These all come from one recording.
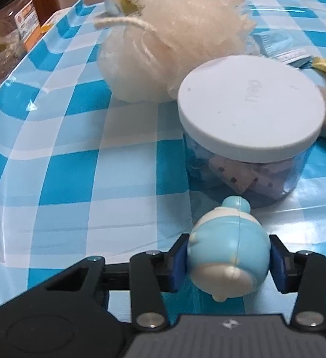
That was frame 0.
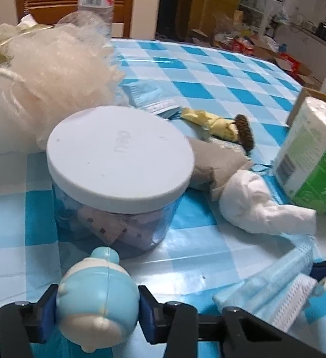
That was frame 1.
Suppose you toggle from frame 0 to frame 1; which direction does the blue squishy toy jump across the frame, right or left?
left
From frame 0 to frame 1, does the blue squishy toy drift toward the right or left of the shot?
left
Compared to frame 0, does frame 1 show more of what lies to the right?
yes
